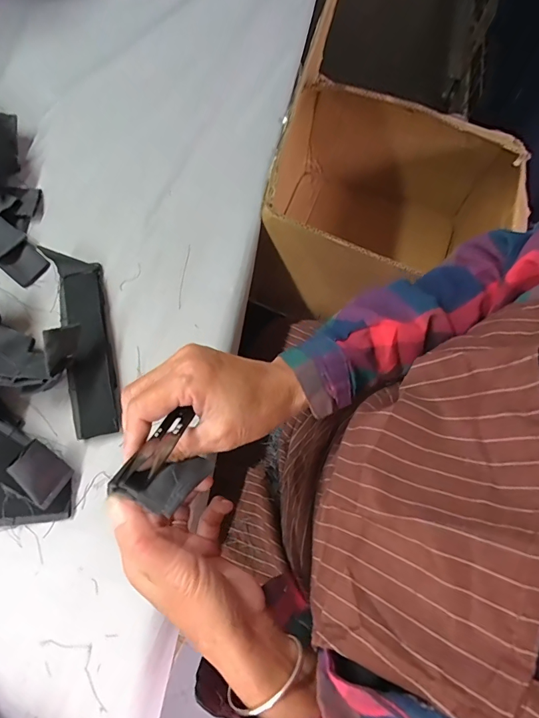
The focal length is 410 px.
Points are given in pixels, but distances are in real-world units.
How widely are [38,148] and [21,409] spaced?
1.063 feet

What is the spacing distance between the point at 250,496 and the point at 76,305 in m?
0.292

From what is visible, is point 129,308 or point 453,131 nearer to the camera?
point 129,308

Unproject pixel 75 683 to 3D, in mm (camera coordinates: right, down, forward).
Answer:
(-180, 302, 346)

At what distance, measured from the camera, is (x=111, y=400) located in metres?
0.416

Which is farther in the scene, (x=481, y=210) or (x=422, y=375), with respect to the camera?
(x=481, y=210)

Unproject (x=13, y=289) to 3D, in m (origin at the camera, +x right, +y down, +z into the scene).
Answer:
(-0.290, -0.076, 0.455)

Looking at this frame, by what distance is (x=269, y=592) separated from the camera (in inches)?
14.49

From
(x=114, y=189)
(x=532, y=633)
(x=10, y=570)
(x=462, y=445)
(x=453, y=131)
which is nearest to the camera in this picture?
(x=532, y=633)

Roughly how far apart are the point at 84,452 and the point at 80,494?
0.043 meters

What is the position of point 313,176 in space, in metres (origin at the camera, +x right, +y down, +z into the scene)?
(0.100, -0.431, 1.045)

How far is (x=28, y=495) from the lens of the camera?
36.0cm

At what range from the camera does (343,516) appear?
253mm

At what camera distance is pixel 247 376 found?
0.269m

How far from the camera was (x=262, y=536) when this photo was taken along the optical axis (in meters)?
0.455

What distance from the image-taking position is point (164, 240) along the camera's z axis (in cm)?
48.7

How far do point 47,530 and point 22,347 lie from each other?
0.187m

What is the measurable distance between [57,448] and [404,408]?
345 millimetres

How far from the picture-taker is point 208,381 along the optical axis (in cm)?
24.9

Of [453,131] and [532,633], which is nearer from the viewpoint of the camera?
[532,633]

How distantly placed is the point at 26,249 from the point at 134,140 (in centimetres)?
19.6

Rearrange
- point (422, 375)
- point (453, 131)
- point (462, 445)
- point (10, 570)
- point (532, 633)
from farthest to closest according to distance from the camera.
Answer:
1. point (453, 131)
2. point (10, 570)
3. point (422, 375)
4. point (462, 445)
5. point (532, 633)

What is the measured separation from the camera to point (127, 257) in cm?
47.9
